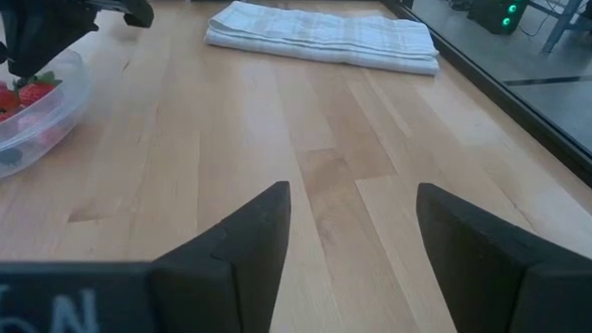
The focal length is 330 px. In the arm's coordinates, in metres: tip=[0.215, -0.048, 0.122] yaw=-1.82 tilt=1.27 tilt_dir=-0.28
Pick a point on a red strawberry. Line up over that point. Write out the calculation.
Red strawberry: pixel (34, 91)
Where the gripper would land: below the image
Gap right in the image ~ -0.274 m
Gap up in the image ~ 0.200 m
Image right, in the arm's axes = (cos(yaw), sin(yaw)) = (cos(-1.82), sin(-1.82)) = (-0.247, -0.969)
Image up, in the arm's axes = (-sin(yaw), cos(yaw)) = (0.969, -0.247)
Move = gap right * image right + gap up * image up = -0.274 * (-0.247, -0.969) + 0.200 * (0.969, -0.247) = (0.261, 0.216) m
Goal = tip + move = (0.215, -0.048) + (0.261, 0.216) = (0.476, 0.168) m
Length of the move = sqrt(0.261**2 + 0.216**2) = 0.339 m
Lined up before moving (within 0.02 m)? 0.339 >= 0.02, so no
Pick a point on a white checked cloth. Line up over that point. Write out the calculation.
White checked cloth: pixel (374, 41)
Where the gripper would land: below the image
Gap right in the image ~ 0.083 m
Gap up in the image ~ 0.431 m
Image right, in the arm's axes = (cos(yaw), sin(yaw)) = (cos(-1.82), sin(-1.82)) = (-0.247, -0.969)
Image up, in the arm's axes = (-sin(yaw), cos(yaw)) = (0.969, -0.247)
Move = gap right * image right + gap up * image up = 0.083 * (-0.247, -0.969) + 0.431 * (0.969, -0.247) = (0.397, -0.187) m
Goal = tip + move = (0.215, -0.048) + (0.397, -0.187) = (0.612, -0.235) m
Length of the move = sqrt(0.397**2 + (-0.187)**2) = 0.439 m
Lined up before moving (within 0.02 m)? 0.439 >= 0.02, so no
